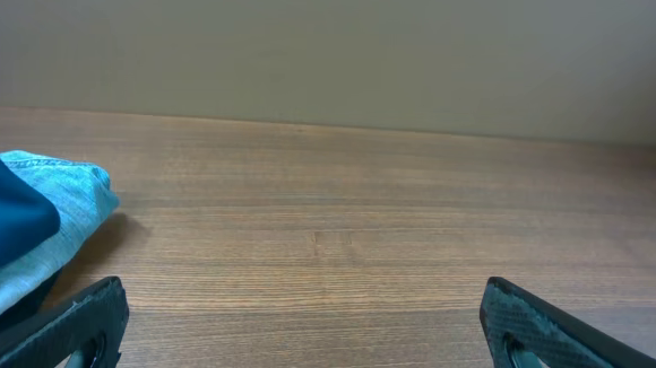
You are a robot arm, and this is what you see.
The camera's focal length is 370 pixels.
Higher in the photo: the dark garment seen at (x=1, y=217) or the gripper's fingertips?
The dark garment seen at (x=1, y=217).
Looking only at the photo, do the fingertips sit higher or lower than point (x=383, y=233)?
Lower.
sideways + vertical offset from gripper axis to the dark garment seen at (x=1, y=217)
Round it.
19 centimetres left; 6 centimetres down.
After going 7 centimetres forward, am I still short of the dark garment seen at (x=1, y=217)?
Yes.
